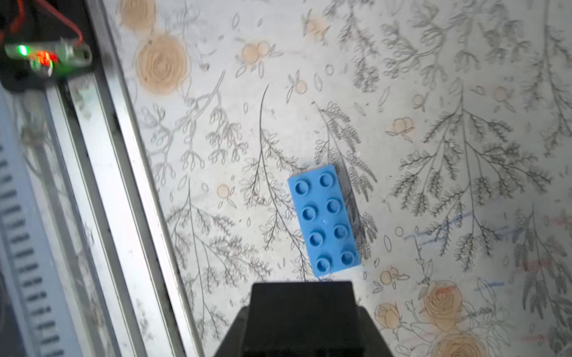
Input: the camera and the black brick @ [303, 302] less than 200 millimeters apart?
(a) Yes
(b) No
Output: a
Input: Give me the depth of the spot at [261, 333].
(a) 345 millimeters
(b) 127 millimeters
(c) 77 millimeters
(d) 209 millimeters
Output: c
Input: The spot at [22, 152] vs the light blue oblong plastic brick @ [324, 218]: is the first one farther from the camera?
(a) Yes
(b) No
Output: a
